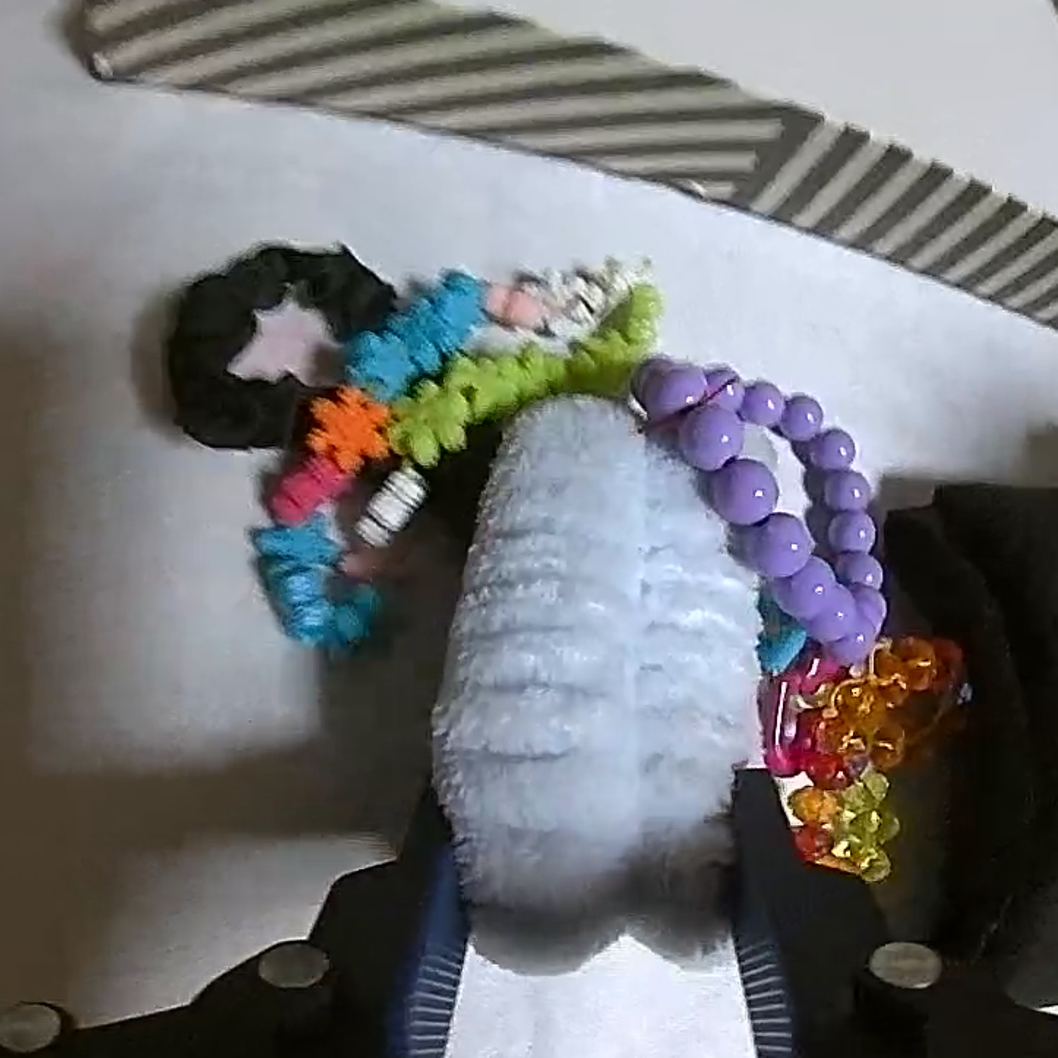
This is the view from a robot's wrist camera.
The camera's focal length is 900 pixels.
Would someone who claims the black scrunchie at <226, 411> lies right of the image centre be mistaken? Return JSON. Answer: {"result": "yes"}
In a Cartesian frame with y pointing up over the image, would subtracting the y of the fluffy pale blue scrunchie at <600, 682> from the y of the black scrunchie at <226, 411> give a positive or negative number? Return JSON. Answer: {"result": "positive"}
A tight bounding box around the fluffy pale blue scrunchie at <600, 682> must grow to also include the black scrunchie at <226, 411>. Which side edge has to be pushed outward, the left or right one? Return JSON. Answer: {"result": "left"}
